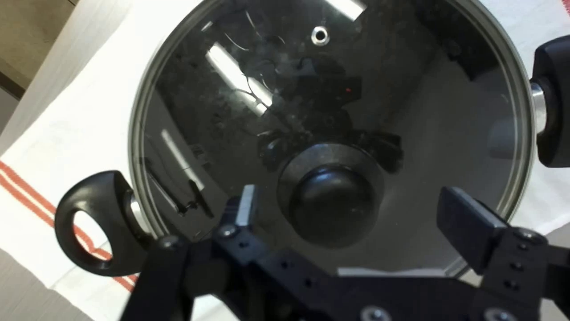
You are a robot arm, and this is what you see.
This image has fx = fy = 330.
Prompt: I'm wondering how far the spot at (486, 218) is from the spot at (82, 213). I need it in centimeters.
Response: 38.1

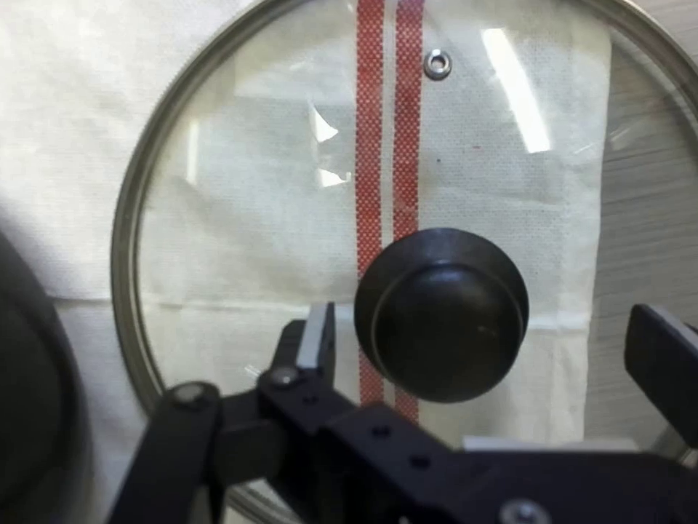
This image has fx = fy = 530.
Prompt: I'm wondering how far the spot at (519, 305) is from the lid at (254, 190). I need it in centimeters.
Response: 10.9

